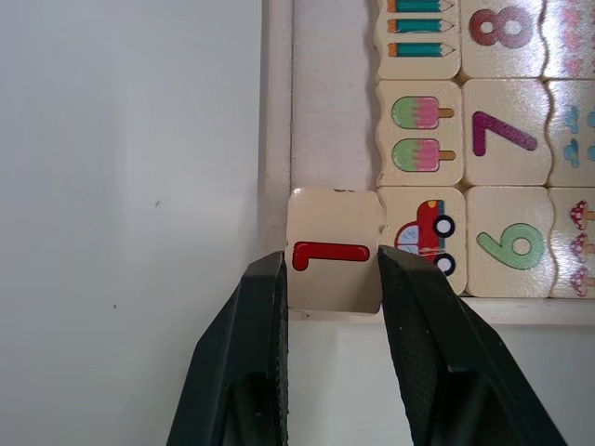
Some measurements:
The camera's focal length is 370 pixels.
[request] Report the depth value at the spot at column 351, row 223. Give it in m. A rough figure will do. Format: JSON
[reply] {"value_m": 0.10}
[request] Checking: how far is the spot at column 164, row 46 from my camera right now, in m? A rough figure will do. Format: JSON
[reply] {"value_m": 0.13}
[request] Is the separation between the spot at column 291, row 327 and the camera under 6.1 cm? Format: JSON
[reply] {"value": false}
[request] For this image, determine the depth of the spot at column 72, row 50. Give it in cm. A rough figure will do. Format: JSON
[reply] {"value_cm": 13}
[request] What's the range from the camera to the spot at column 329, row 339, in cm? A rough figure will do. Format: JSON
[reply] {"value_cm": 12}
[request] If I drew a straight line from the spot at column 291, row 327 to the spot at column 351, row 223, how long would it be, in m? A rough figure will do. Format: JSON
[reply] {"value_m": 0.04}
